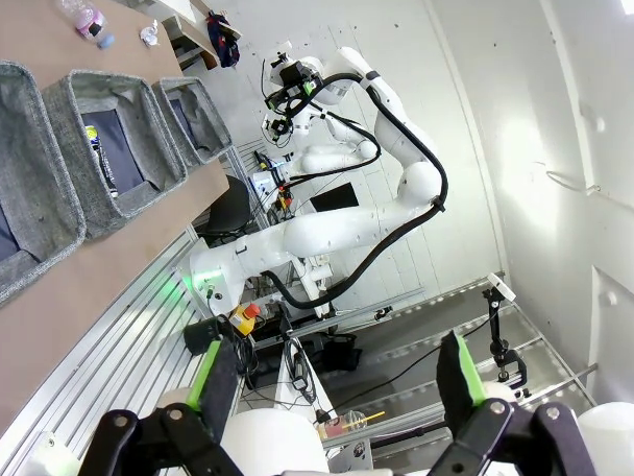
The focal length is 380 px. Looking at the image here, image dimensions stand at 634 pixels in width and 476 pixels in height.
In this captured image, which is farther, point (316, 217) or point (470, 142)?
point (470, 142)

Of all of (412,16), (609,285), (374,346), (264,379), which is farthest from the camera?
(374,346)

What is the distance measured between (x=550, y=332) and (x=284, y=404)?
3175 mm

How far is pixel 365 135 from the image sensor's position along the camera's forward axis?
2.004m

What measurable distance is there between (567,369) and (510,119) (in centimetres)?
218.8

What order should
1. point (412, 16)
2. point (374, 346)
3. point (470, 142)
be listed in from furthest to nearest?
point (374, 346) → point (470, 142) → point (412, 16)

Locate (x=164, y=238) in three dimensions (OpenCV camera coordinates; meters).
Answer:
(-0.291, 0.000, 0.681)

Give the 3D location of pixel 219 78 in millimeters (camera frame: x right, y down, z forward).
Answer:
(-949, -1562, 3401)

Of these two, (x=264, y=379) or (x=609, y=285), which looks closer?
(x=264, y=379)

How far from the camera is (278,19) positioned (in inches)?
124.83

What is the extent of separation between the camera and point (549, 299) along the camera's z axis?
9.838 feet

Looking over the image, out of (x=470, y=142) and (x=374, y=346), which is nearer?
(x=470, y=142)

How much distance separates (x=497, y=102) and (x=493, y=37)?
1.959 ft

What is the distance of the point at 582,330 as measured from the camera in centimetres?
245.6

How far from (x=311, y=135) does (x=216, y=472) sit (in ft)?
7.330

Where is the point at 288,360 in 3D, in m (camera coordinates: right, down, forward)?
(-0.095, 0.406, 1.209)

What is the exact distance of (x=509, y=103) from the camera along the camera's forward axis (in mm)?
2573

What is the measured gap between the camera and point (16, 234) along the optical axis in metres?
0.323

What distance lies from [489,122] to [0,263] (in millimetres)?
3544

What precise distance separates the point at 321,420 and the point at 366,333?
3.056 metres

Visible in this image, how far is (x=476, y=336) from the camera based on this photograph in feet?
11.256

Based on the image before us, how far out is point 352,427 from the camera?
1.203 m

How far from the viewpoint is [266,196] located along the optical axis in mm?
2154
